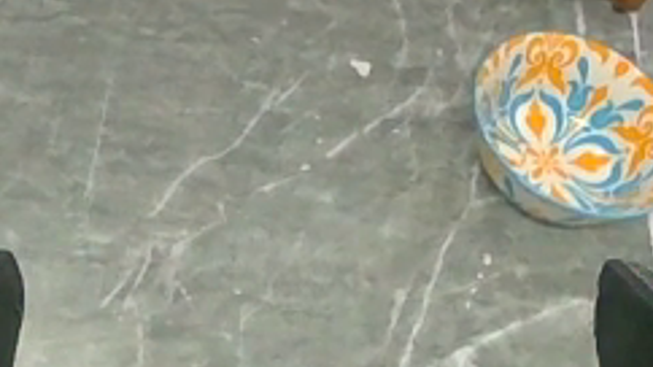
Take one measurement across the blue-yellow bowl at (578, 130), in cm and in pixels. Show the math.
Real span ≈ 10.9 cm
Edges: (578, 36), (578, 225)
Apparent span = 225 − 36 = 189 px
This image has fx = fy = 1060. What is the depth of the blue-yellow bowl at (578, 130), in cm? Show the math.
Depth = focal length × real span / apparent span = 1060 × 10.9 / 189 = 61.1 cm
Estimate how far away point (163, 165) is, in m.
0.55
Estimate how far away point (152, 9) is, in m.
0.60
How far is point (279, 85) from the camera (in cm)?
59.6
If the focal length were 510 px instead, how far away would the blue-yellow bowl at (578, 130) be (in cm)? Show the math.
Depth = focal length × real span / apparent span = 510 × 10.9 / 189 = 29.4 cm
